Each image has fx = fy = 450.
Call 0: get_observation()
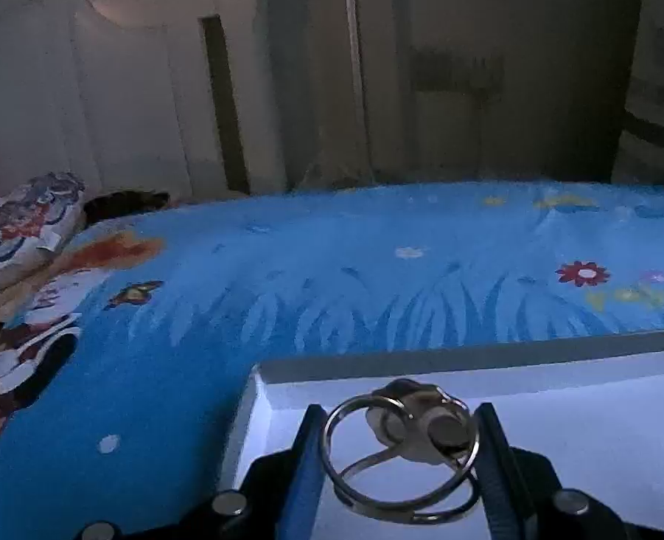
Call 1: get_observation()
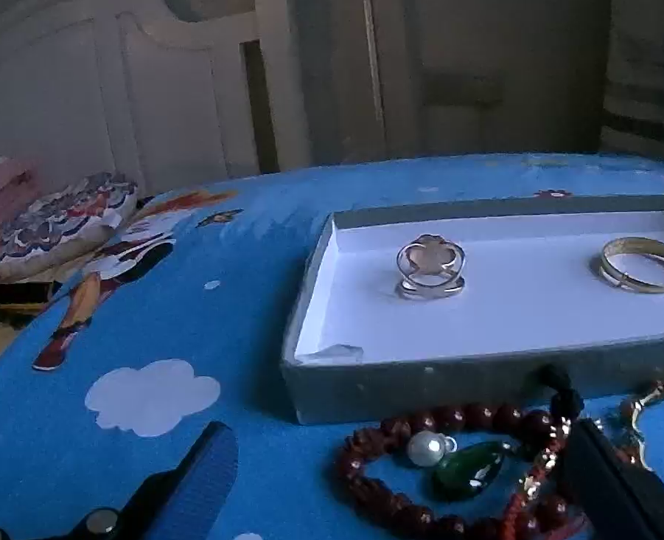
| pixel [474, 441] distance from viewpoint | 163 millimeters. |
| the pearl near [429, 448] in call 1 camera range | 155 millimeters. |
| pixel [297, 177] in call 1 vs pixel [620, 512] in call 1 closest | Pixel [620, 512] in call 1. |
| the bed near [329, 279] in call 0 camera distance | 316 millimeters. |
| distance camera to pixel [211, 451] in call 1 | 101 millimeters. |
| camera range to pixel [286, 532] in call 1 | 141 millimeters. |
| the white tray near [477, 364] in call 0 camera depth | 194 millimeters. |
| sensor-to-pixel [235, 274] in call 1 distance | 338 millimeters. |
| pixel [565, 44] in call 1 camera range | 827 millimeters. |
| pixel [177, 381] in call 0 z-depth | 248 millimeters. |
